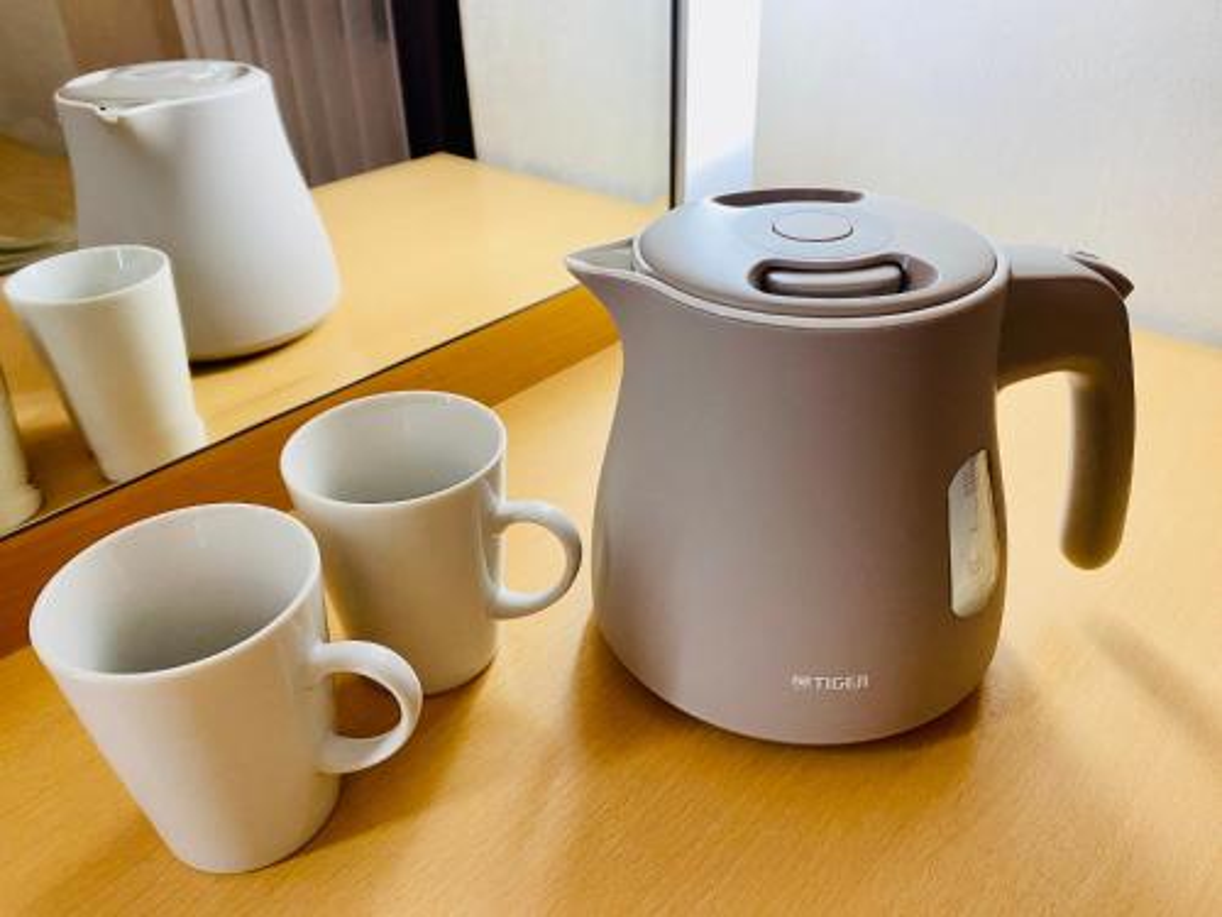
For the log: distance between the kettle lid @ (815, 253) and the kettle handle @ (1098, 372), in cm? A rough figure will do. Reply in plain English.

The kettle lid @ (815, 253) and the kettle handle @ (1098, 372) are 12 centimeters apart.

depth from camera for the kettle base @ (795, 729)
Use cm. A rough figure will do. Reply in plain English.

The camera sees the kettle base @ (795, 729) at a depth of 50 centimeters.

